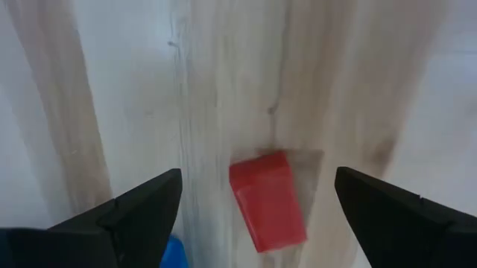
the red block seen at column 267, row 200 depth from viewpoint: 14 centimeters.
